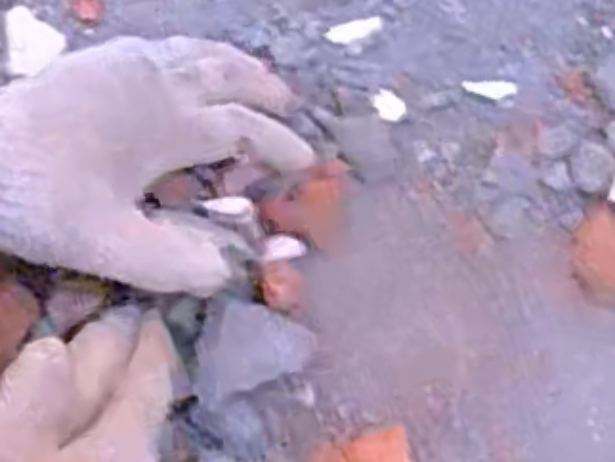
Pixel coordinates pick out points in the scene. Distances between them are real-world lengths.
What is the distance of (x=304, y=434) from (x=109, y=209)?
16.7 cm

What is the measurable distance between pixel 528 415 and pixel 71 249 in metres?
0.26

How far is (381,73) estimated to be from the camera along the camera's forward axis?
59.0cm

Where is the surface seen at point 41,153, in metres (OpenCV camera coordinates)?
(-0.121, -0.035, 0.482)

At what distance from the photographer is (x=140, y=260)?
0.49m

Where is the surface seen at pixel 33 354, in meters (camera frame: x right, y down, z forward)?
(-0.118, 0.053, 0.459)

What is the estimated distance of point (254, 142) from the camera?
20.28 inches

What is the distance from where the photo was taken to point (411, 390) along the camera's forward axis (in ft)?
1.89

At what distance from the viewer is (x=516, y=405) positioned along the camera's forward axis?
573 millimetres

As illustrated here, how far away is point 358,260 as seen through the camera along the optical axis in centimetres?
57.7

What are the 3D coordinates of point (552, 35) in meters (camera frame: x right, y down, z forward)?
(0.141, -0.112, 0.603)

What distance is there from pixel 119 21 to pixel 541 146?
0.802 ft

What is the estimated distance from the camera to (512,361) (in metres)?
0.58

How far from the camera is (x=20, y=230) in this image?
47.8 centimetres

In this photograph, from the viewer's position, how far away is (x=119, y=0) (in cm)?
58.9

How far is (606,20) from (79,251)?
1.079 ft

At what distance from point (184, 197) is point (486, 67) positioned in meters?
0.20

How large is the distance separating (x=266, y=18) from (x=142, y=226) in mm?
167
